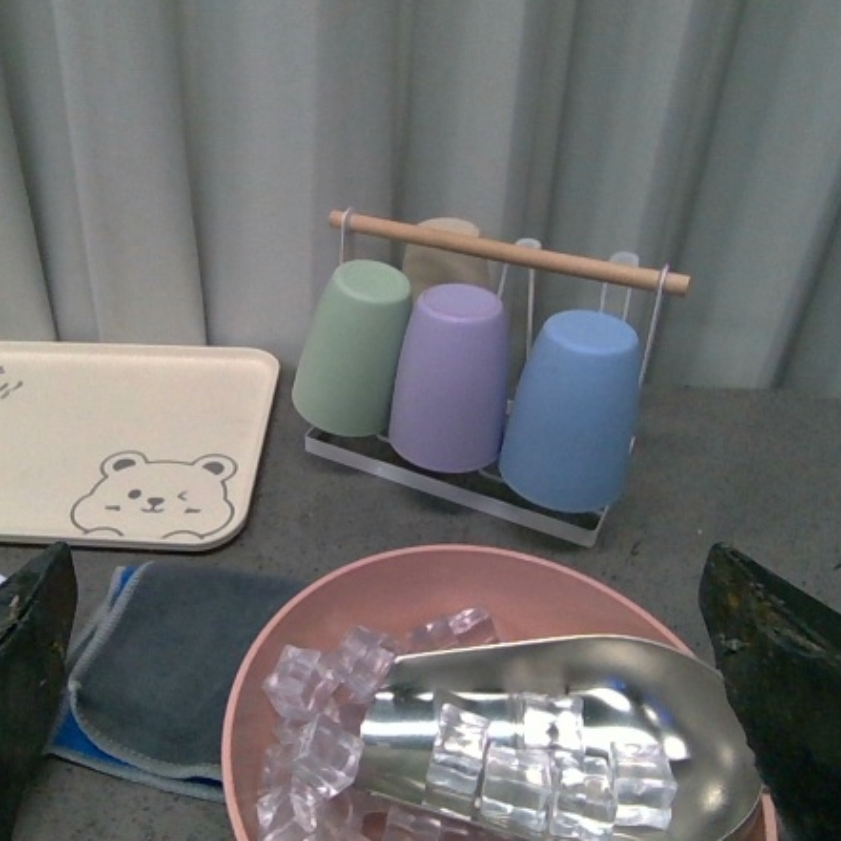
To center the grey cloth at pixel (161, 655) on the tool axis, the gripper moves nine centimetres left and twenty-seven centimetres down.
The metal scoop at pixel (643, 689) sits twenty-five centimetres from the gripper's fingertips.
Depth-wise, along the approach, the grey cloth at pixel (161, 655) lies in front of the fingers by twenty-two centimetres.
